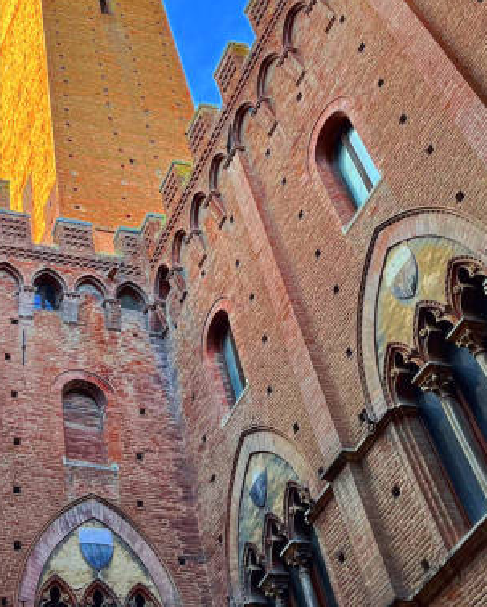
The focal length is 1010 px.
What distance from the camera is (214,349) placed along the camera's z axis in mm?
15067

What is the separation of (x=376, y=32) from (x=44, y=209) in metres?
12.5

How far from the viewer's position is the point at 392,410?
10232 millimetres

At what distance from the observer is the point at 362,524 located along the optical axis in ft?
33.7

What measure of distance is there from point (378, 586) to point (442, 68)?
16.8 ft

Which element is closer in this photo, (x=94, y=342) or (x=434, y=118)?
(x=434, y=118)

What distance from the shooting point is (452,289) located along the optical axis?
9.75 m

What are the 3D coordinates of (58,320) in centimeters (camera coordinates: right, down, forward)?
(-290, 27, 1580)

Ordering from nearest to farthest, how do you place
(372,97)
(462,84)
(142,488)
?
(462,84)
(372,97)
(142,488)

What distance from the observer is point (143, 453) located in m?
14.7

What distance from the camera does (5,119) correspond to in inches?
1164

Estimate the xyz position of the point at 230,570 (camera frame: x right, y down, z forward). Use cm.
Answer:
(-17, 339, 1303)

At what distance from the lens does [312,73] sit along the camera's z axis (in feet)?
43.2

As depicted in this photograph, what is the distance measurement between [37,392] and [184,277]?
10.2ft

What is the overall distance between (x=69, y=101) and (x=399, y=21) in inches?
576

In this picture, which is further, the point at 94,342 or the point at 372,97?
the point at 94,342

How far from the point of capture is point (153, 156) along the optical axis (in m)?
24.1

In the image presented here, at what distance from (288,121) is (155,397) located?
15.8 feet

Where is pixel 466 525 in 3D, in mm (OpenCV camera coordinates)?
(2028, 2021, 9447)

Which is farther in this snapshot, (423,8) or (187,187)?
(187,187)

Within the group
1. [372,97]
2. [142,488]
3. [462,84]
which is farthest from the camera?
[142,488]

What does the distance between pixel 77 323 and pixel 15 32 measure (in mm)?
17208

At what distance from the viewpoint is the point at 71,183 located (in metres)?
22.0
